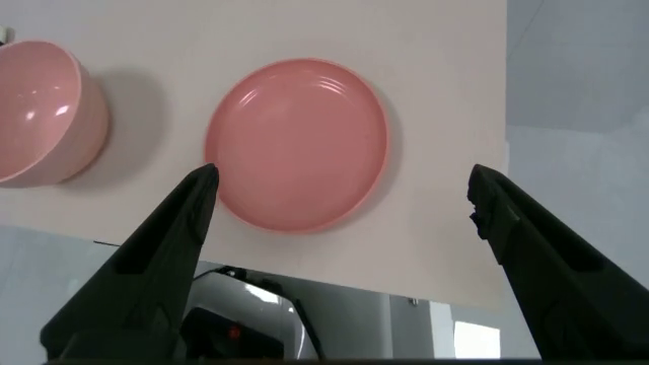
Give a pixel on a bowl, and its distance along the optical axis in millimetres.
<42, 112>, 356mm
